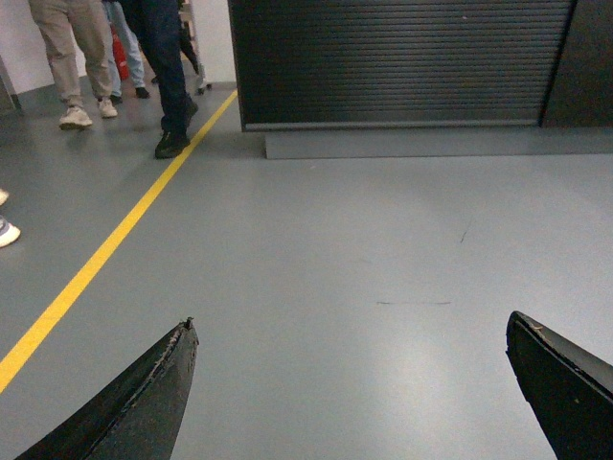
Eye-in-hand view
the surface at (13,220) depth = 1.380 m
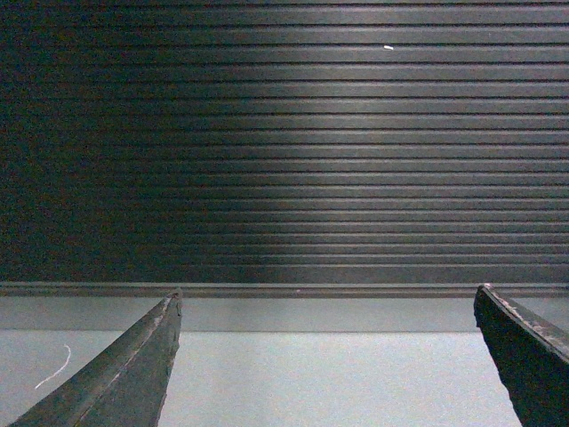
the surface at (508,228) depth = 0.603 m
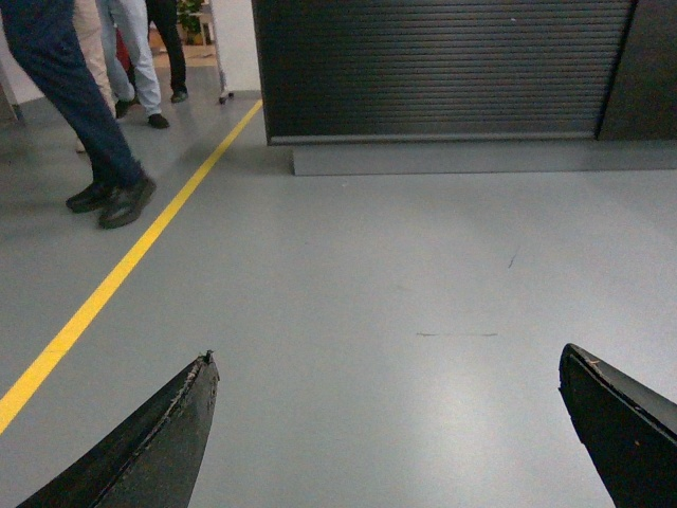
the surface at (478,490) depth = 0.677 m
